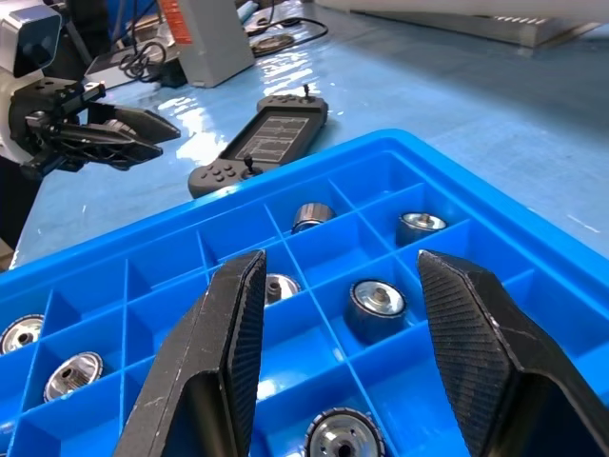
What is the depth value of the spot at pixel 539,32? Measure in centimeters. Answer: 47.4
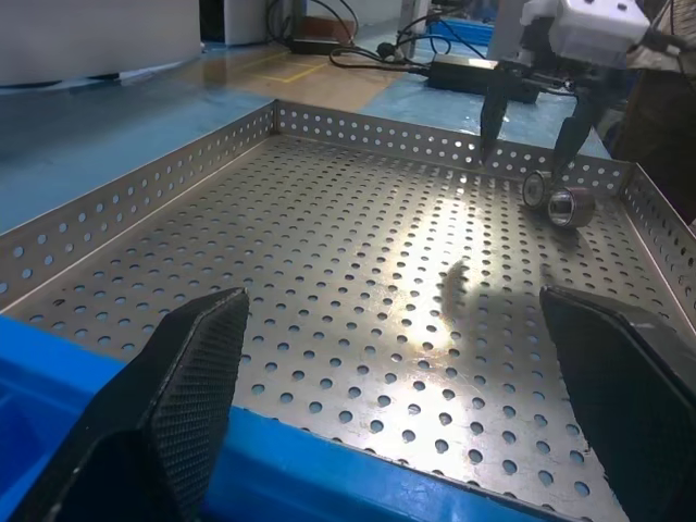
What is the depth value of the spot at pixel 382,158? Measure in centimeters. Answer: 46.9
